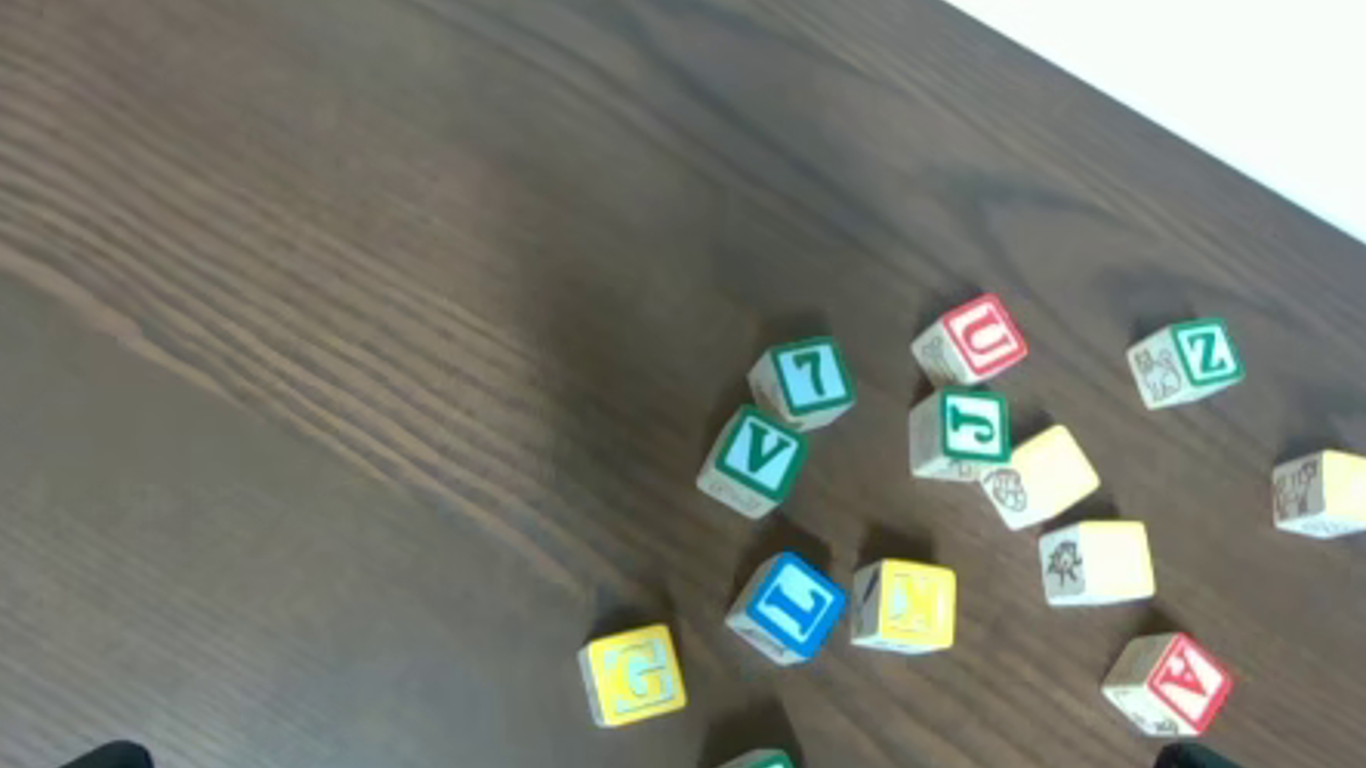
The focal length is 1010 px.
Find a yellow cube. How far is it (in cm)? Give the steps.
Pixel: (630, 673)
Edges: (587, 688), (677, 665)
Size in the image = sqrt((677 - 587)^2 + (688 - 665)^2) = 93 px
Actual size: about 3.3 cm
Distance = focal length * actual size / size in the image = 1010 * 3.3 / 93 = 35.8 cm
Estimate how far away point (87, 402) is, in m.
0.375
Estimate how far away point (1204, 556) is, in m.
0.441
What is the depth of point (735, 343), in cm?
42.9
